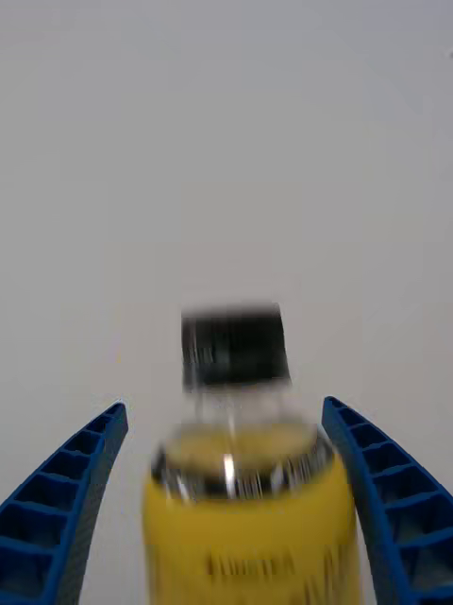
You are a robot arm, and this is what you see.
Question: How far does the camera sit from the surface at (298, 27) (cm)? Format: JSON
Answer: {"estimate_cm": 28.4}

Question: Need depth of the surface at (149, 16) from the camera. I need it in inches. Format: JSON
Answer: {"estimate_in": 11.6}

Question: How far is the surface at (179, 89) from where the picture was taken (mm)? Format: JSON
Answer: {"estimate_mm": 287}

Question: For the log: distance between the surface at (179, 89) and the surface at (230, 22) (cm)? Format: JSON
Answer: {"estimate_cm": 6.8}

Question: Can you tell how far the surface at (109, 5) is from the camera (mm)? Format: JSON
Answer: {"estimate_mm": 298}

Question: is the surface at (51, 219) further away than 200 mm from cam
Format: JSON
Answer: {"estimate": true}

